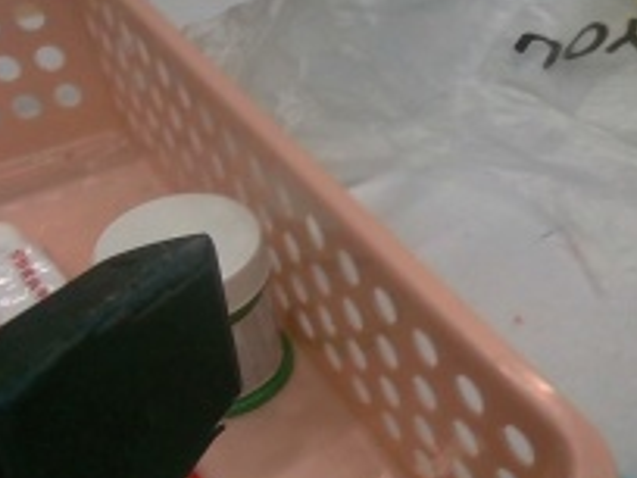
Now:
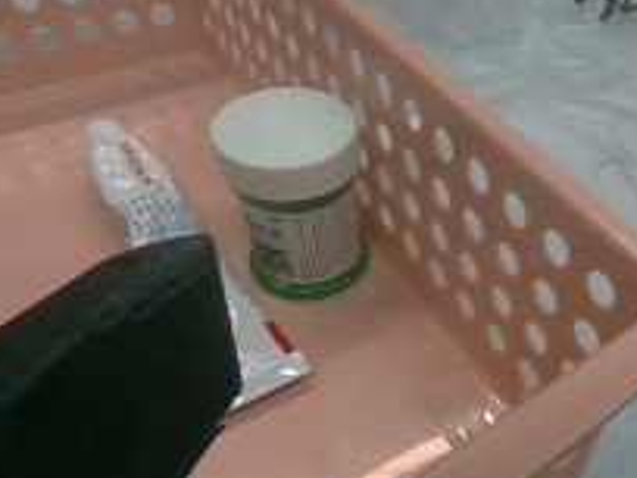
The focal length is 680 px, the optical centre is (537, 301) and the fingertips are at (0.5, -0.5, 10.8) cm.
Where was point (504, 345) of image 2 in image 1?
[432, 473]
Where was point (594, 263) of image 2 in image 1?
[510, 418]
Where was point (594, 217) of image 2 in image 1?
[505, 370]
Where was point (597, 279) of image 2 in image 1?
[515, 434]
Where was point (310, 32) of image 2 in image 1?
[209, 132]
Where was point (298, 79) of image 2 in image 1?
[206, 174]
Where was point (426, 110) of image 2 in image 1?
[326, 229]
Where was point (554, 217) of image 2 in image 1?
[463, 363]
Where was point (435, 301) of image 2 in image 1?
[362, 414]
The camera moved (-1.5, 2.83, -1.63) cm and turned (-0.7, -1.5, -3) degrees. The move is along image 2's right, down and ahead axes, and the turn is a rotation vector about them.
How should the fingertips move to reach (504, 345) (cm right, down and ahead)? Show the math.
Match in image 1: (432, 473)
Lens distortion: small
Without the rotation = (432, 473) rotated by (0.7, 1.5, 3) degrees = (442, 458)
Shift in y = 458 - 345 = 113 px
Pixels from centre = 458 - 301 = 157 px
Depth = (focal length * move down - pixels from centre * move ahead) / shift = (680 * 2.83 - 157 * (-1.63)) / 113 = (1924.4 - (-255.91)) / 113 = 2180.31 / 113 = 19.3 cm
Right of the camera = (x - centre x) * depth / focal length = (504 - 537) * 19.3 / 680 = -0.9 cm
Down from the camera = (y - centre y) * depth / focal length = (345 - 301) * 19.3 / 680 = 1.2 cm
Offset = (right, down, depth) - fingertips = (-0.9, 1.2, 19.3) - (0.5, -0.5, 10.8) = (-1.4, 1.7, 8.5) cm
Between the fingers? no
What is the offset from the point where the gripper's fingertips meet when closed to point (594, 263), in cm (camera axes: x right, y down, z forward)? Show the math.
Match in image 1: (510, 418)
Lens distortion: small
Without the rotation = (510, 418) rotated by (0.7, 1.5, 3) degrees = (522, 408)
Shift in y = 408 - 263 = 145 px
Pixels from centre = 408 - 301 = 107 px
Depth = (focal length * move down - pixels from centre * move ahead) / shift = (680 * 2.83 - 107 * (-1.63)) / 145 = (1924.4 - (-174.41)) / 145 = 2098.81 / 145 = 14.5 cm
Right of the camera = (x - centre x) * depth / focal length = (594 - 537) * 14.5 / 680 = 1.2 cm
Down from the camera = (y - centre y) * depth / focal length = (263 - 301) * 14.5 / 680 = -0.8 cm
Offset = (right, down, depth) - fingertips = (1.2, -0.8, 14.5) - (0.5, -0.5, 10.8) = (0.7, -0.3, 3.7) cm
Between the fingers? no
